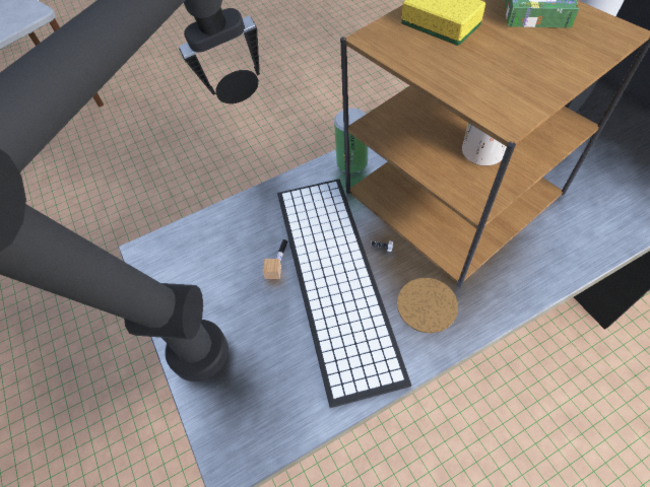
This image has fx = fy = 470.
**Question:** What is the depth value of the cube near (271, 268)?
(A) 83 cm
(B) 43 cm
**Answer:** (A)

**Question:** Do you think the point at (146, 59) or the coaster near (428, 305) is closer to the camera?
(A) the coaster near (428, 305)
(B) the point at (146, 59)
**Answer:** (A)

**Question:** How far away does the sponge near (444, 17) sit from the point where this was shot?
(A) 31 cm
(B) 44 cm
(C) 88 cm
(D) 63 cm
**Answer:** (D)

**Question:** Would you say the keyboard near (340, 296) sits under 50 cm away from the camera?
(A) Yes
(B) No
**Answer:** (B)

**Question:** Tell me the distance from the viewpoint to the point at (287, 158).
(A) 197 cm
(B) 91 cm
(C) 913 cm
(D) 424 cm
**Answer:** (A)

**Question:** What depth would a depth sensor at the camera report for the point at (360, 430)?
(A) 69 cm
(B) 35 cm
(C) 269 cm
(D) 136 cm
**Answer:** (D)

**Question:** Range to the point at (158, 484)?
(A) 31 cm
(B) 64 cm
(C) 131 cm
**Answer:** (C)

